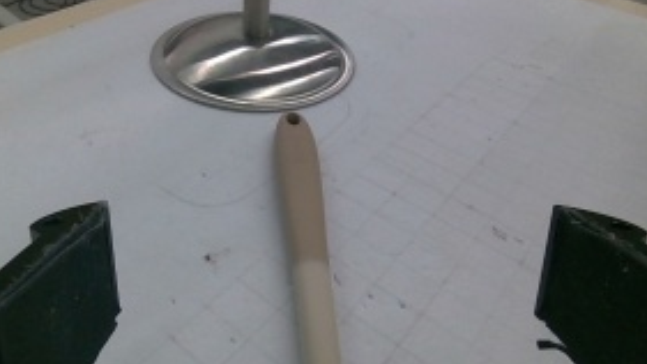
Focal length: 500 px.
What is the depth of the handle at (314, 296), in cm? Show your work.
Actual span ~ 1.6 cm
Opposite edges: (292, 299), (331, 294)
Span in pixels = sqrt((331 - 292)**2 + (299 - 294)**2) = 39 px
Distance = focal length * actual span / span in pixels = 500 * 1.6 / 39 = 20.5 cm
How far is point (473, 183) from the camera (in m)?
0.282
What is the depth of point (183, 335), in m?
0.203
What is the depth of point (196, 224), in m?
0.247
